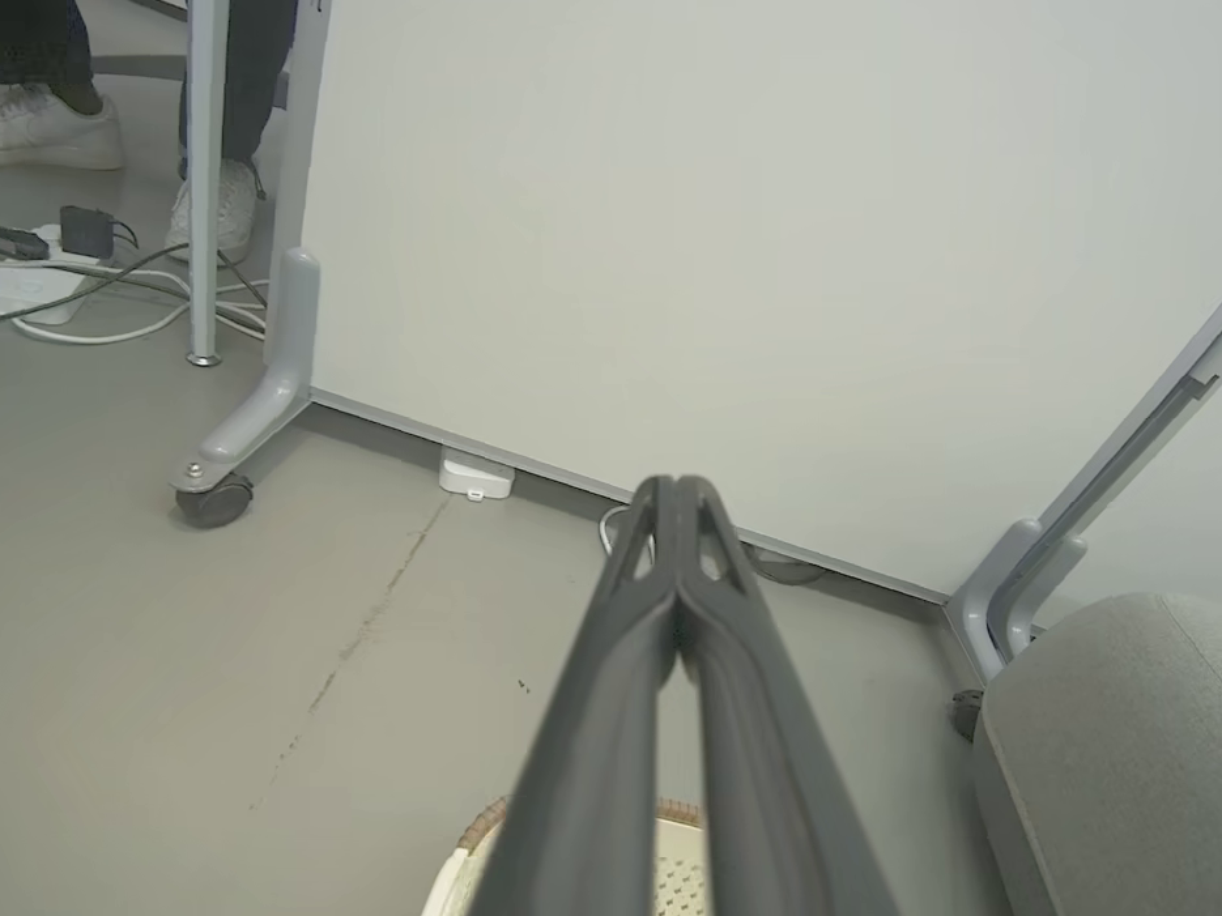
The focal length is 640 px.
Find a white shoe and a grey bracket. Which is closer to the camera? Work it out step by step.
White shoe: pixel (22, 128), depth ≈ 107.7 cm
Grey bracket: pixel (279, 400), depth ≈ 72.9 cm
Comparison: 72.9 < 107.7
Answer: grey bracket
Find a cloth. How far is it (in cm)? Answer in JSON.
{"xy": [29, 34], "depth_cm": 99.1}
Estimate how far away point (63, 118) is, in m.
1.109
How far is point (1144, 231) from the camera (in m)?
0.662
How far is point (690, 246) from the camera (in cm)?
67.9
